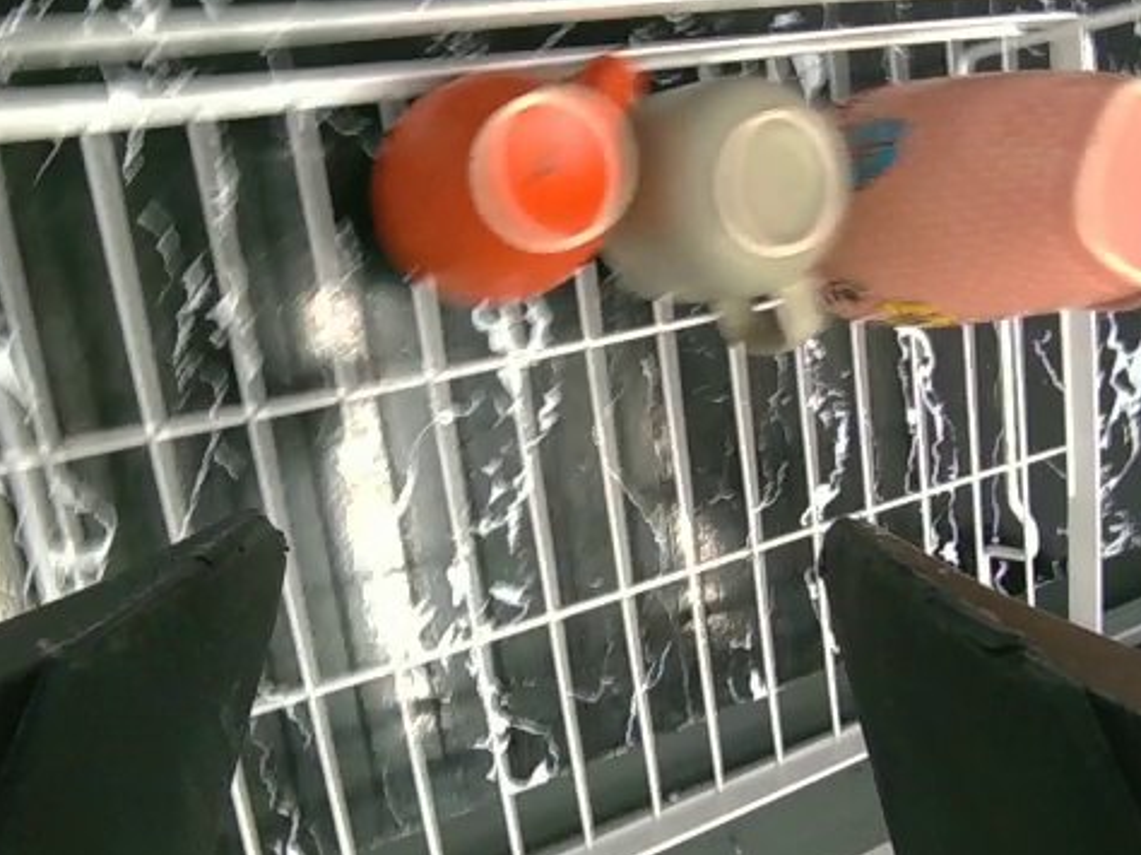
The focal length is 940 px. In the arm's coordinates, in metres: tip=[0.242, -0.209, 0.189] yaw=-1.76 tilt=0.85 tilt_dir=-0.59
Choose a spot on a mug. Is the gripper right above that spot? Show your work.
Mug: at (735, 213)
Spot straight below the gripper: (342, 420)
Error right in the picture ~ 0.085 m
Error up in the picture ~ 0.063 m
Picture right, in the arm's axes = (cos(yaw), sin(yaw)) = (cos(-1.76), sin(-1.76)) = (-0.188, -0.982)
Picture up, in the arm's axes = (-sin(yaw), cos(yaw)) = (0.982, -0.188)
Move = error right * picture right + error up * picture up = 0.085 * (-0.188, -0.982) + 0.063 * (0.982, -0.188) = (0.046, -0.095) m
New position = tip + move = (0.242, -0.209) + (0.046, -0.095) = (0.288, -0.304) m
Length of the move = sqrt(0.046**2 + (-0.095)**2) = 0.106 m
Lined up (within 0.02 m)? 0.106 >= 0.02, so no
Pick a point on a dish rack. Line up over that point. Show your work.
Dish rack: at (446, 456)
Spot straight below the gripper: (342, 420)
Error right in the picture ~ 0.035 m
Error up in the picture ~ -0.014 m
Picture right, in the arm's axes = (cos(yaw), sin(yaw)) = (cos(-1.76), sin(-1.76)) = (-0.188, -0.982)
Picture up, in the arm's axes = (-sin(yaw), cos(yaw)) = (0.982, -0.188)
Move = error right * picture right + error up * picture up = 0.035 * (-0.188, -0.982) + (-0.014) * (0.982, -0.188) = (-0.020, -0.032) m
New position = tip + move = (0.242, -0.209) + (-0.020, -0.032) = (0.222, -0.241) m
Length of the move = sqrt((-0.020)**2 + (-0.032)**2) = 0.038 m
Lined up to begin with (within 0.02 m)? 0.038 >= 0.02, so no
